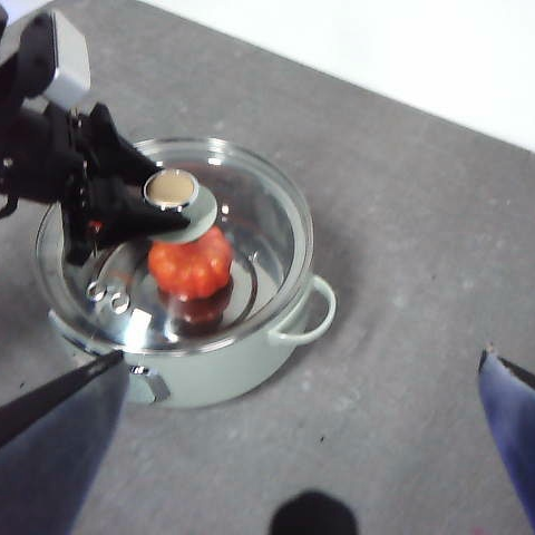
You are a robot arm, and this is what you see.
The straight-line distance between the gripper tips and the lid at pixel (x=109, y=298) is 30.2 centimeters.
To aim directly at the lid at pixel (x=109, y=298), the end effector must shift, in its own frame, down.
